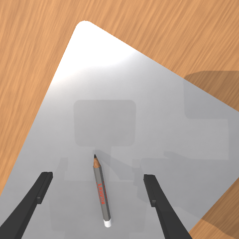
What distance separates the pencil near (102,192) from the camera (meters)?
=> 0.218
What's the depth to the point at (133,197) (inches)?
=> 9.2
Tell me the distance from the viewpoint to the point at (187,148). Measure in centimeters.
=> 21.8
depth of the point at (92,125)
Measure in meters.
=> 0.200
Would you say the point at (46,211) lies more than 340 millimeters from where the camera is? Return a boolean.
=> false
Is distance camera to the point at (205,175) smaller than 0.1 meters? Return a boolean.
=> false
